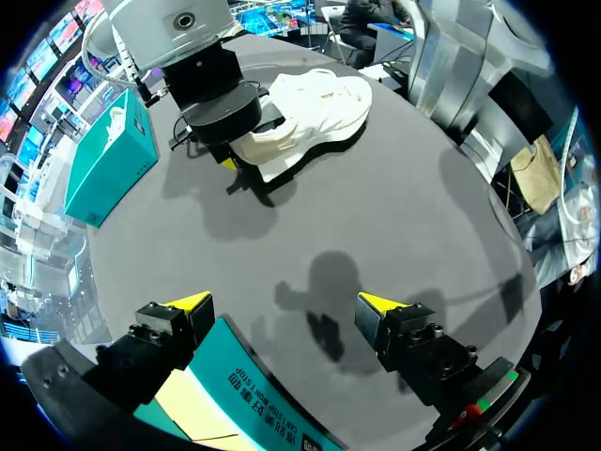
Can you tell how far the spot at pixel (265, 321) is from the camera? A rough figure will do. 28 cm
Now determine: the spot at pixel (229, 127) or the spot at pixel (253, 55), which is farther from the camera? The spot at pixel (253, 55)
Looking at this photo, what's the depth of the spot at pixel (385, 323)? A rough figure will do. 7 cm
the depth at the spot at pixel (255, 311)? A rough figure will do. 28 cm
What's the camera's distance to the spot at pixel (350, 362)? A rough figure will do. 24 cm
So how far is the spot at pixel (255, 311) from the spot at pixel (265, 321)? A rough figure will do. 2 cm
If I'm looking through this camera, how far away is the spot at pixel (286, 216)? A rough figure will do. 32 cm
